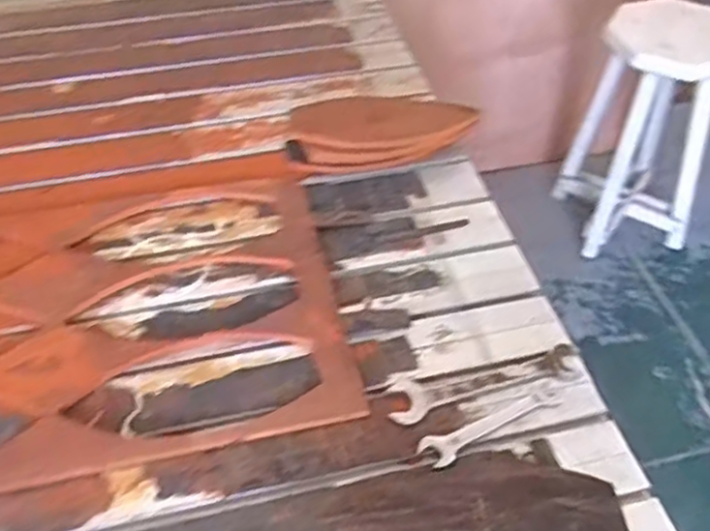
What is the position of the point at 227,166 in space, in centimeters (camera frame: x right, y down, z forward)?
(-20.9, -16.2, 117.2)

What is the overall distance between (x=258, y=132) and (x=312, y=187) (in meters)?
0.175

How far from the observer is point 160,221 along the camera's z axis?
1.090 meters

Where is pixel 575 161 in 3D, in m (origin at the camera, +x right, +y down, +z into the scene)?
(0.635, -0.301, 2.056)

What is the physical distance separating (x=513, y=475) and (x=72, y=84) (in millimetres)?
1091

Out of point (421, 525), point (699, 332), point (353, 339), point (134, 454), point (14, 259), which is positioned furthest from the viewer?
point (699, 332)

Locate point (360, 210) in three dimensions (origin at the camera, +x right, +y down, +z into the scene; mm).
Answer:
(9, -85, 1098)

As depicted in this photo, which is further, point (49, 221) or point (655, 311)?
point (655, 311)

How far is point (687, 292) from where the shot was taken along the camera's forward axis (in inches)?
77.20

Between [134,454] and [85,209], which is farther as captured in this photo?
[85,209]

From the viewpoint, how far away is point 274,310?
0.955 meters

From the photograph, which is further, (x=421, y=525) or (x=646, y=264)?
(x=646, y=264)

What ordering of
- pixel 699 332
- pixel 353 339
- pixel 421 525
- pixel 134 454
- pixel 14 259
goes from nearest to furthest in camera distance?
pixel 421 525, pixel 134 454, pixel 353 339, pixel 14 259, pixel 699 332

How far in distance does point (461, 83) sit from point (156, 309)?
4.959 ft

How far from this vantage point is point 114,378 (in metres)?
0.884

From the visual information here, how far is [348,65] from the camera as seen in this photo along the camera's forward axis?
1.361 meters

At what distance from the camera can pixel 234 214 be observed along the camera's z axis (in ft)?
3.609

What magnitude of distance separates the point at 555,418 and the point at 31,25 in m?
1.323

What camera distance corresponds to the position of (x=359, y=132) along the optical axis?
1110mm

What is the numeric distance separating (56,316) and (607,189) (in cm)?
153.9

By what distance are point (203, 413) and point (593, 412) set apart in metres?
0.473

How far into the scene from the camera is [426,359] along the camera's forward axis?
920mm

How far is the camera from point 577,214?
2204mm
